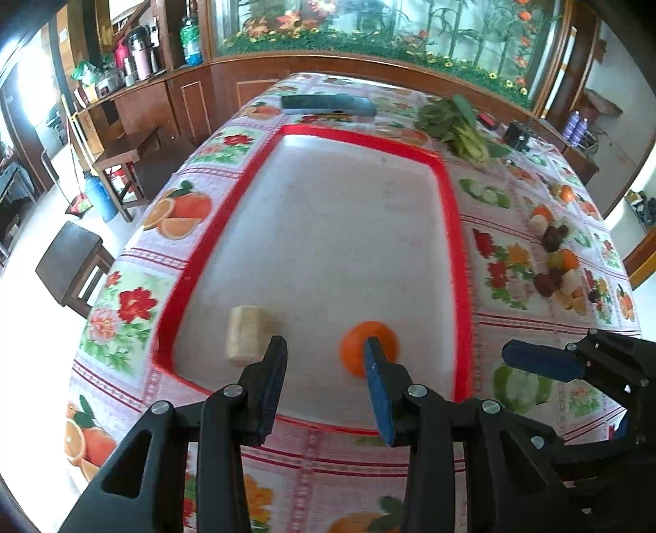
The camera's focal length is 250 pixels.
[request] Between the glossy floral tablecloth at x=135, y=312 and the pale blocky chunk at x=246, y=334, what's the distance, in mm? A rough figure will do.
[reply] 112 mm.
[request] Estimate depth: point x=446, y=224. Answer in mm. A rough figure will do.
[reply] 225 mm.
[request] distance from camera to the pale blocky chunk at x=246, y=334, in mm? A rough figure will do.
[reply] 143 mm.
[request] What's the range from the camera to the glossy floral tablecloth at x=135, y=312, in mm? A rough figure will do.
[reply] 165 mm.
